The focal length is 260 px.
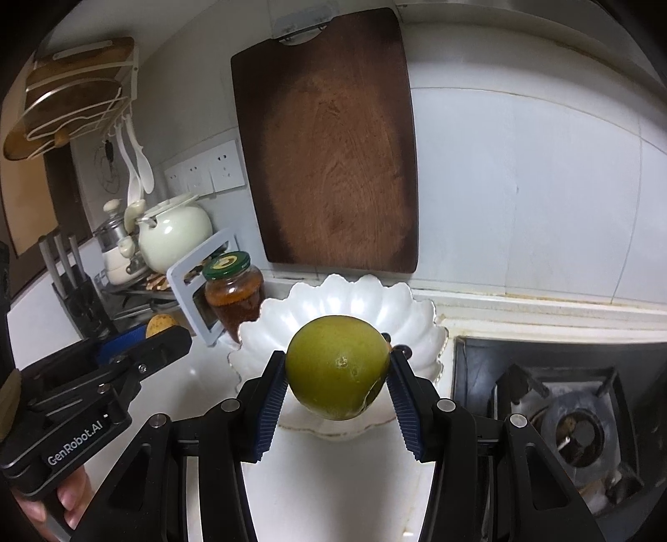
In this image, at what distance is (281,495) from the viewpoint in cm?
20.9

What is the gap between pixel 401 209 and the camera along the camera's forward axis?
32.6 centimetres

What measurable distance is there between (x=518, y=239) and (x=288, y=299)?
15.00 inches

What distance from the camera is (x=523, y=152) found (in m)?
0.242

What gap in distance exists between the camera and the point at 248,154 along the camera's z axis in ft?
1.187

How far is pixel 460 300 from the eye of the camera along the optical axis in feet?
1.278

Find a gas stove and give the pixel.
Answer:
(575, 421)

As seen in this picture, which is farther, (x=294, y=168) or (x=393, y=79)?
(x=294, y=168)

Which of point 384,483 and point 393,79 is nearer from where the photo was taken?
point 384,483

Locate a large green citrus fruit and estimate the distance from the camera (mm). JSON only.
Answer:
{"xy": [338, 367], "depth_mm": 96}

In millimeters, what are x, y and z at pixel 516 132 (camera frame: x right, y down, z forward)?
(236, -203, 231)

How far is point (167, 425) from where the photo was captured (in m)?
0.061

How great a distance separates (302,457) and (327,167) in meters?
0.375

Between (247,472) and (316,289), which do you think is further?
(316,289)

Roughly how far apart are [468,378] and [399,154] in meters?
0.307

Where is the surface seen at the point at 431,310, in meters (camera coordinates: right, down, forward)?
(0.131, 0.033, 0.339)

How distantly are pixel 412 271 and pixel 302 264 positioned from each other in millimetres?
214

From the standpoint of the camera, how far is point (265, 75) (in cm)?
27.5

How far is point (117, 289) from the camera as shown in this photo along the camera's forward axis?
423 mm
